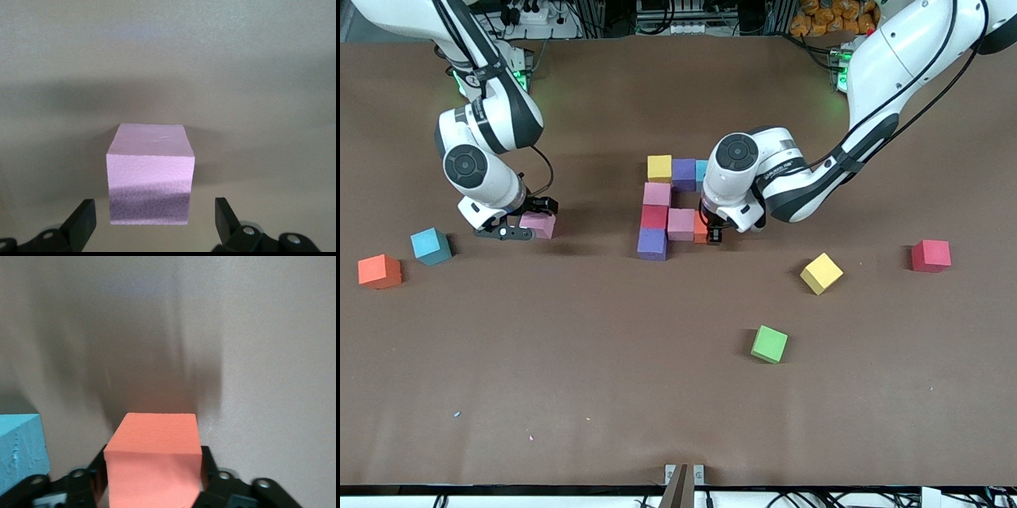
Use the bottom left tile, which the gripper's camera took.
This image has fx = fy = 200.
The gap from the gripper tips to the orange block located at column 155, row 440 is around 3.9 cm.
